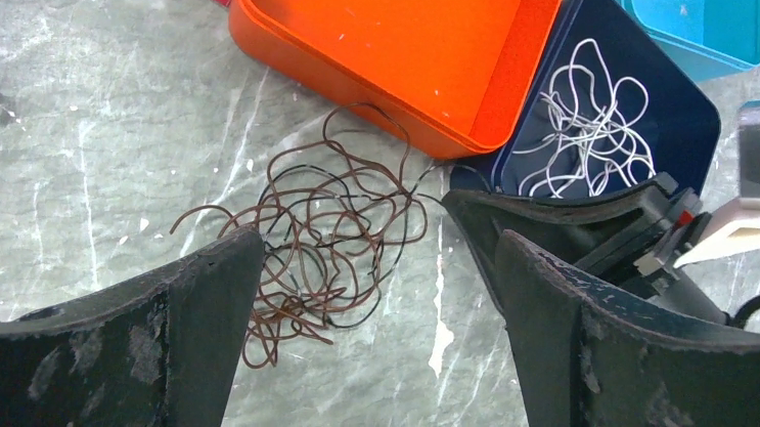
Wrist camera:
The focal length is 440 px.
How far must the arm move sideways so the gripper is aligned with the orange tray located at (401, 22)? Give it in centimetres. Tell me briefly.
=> Probably 0.8 centimetres right.
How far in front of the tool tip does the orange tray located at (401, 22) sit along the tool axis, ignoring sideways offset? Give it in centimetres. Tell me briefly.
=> 20.9 centimetres ahead.
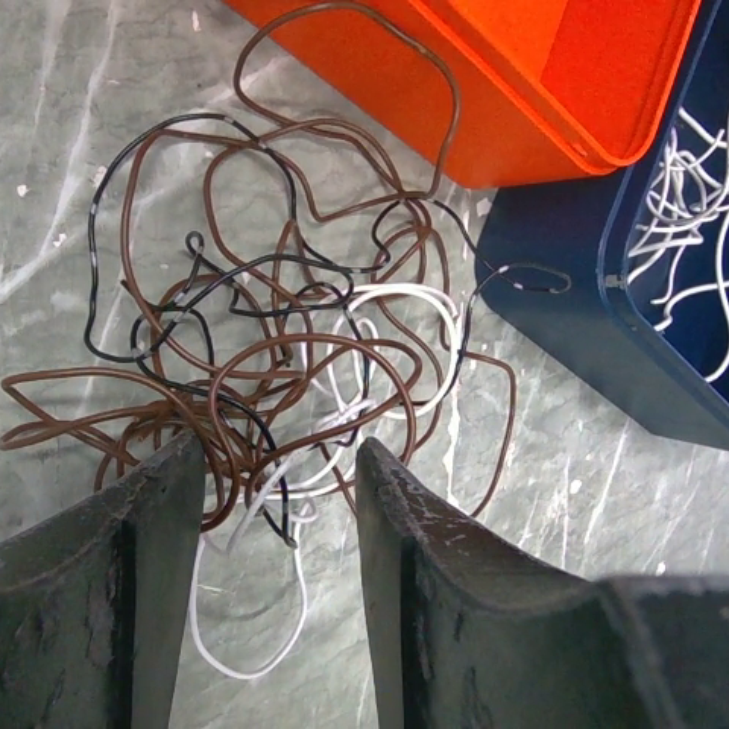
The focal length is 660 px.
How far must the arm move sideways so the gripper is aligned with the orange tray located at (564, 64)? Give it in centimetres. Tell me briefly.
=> Probably 10.2 centimetres right.
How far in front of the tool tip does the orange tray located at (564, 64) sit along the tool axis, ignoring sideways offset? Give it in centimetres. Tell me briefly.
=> 16.3 centimetres ahead.
